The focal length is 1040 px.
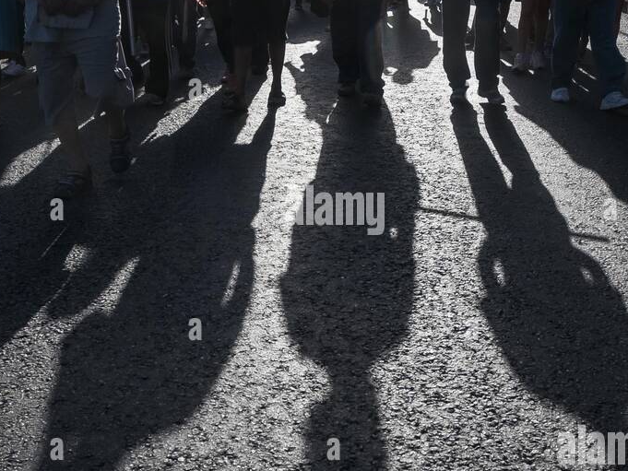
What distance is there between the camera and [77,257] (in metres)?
5.11

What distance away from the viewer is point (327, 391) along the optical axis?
3.69 meters

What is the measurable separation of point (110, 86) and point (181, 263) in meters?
1.62

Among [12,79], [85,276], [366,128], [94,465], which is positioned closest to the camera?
[94,465]

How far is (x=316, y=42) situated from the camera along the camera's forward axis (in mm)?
12937

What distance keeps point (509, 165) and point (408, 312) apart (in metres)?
2.62

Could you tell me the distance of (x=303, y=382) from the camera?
3772 mm

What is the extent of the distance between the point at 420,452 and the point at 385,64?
8140 millimetres

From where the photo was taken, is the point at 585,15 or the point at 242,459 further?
the point at 585,15

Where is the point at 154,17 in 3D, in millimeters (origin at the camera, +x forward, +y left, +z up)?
(8985, 1365, 1863)

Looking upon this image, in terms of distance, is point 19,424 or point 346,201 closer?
point 19,424

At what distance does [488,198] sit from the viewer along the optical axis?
237 inches

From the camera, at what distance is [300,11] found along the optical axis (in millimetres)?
16746

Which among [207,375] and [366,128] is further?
[366,128]

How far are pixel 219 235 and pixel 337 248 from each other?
25.2 inches

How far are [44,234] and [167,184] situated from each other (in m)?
1.07

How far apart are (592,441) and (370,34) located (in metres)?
5.66

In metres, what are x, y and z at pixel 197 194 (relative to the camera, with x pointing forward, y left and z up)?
(6.16, 0.68, 0.24)

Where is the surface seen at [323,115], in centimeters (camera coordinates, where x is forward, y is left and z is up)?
(838, -7, 96)

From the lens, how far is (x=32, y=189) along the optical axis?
6.35 meters

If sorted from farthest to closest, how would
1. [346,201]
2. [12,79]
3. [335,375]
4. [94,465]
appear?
[12,79]
[346,201]
[335,375]
[94,465]

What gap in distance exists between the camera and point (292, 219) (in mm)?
5670

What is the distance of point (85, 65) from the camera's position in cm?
602
